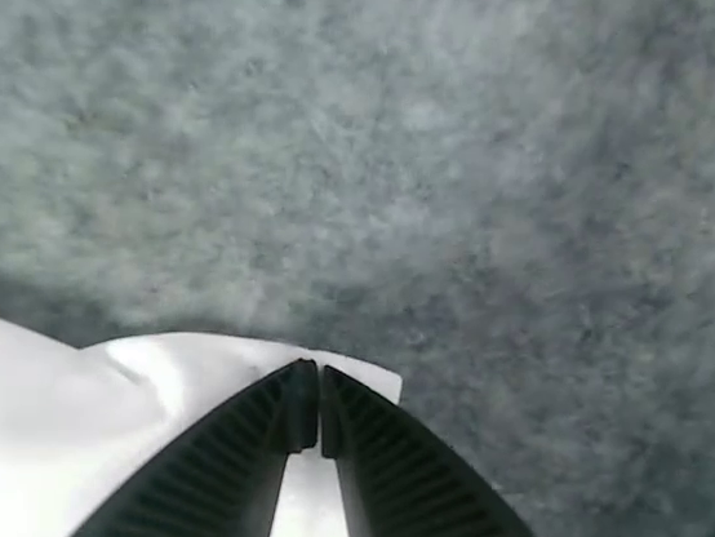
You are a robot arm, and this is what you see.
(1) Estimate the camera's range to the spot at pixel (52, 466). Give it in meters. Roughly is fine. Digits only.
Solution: 0.12
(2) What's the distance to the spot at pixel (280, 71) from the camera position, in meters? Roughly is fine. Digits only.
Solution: 0.11
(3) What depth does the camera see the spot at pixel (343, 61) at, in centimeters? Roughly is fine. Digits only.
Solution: 11
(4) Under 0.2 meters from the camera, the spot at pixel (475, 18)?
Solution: Yes.
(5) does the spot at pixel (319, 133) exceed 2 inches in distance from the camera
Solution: Yes.
